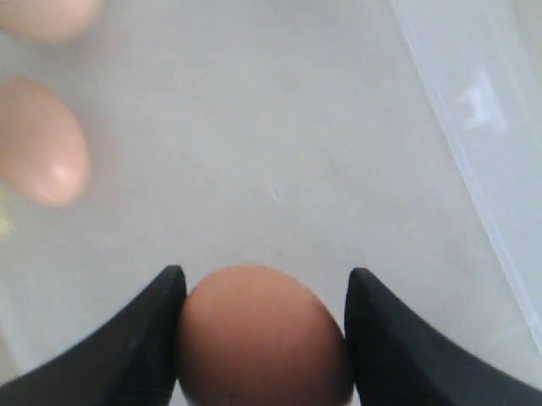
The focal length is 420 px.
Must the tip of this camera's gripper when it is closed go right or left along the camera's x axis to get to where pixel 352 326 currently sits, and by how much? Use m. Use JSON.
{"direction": "right", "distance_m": 0.022}

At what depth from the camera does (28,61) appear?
0.226 m

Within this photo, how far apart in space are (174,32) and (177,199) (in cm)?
9.0

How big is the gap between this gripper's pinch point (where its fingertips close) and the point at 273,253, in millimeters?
111

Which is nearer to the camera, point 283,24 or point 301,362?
point 301,362

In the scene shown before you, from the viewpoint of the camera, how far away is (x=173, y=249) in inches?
9.10

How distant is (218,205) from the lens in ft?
0.758

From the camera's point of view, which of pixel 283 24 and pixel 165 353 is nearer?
pixel 165 353

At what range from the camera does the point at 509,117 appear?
0.747 ft

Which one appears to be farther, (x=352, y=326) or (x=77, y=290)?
(x=77, y=290)

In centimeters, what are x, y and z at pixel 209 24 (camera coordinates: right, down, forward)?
(-3.2, -8.7, 22.6)

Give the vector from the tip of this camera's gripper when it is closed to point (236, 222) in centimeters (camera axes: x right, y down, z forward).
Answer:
(-1.8, -1.1, 11.1)

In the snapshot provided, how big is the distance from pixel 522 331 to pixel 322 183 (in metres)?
0.135

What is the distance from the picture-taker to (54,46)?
0.226 meters

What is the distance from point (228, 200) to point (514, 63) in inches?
6.69

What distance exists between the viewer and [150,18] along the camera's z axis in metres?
0.225

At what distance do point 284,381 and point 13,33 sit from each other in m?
0.203

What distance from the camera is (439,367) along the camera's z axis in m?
0.072

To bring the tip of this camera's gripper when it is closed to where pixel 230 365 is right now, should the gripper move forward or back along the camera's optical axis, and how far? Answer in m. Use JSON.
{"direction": "back", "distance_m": 0.030}

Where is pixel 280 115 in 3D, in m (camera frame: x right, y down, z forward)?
(0.006, -0.039, 0.229)

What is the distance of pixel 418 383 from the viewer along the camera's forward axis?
6.9 cm

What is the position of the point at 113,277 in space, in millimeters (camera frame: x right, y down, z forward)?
(-86, 51, 232)

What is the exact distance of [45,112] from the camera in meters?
0.193

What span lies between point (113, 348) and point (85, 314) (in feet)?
0.582

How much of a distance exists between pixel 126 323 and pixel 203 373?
2.1 cm
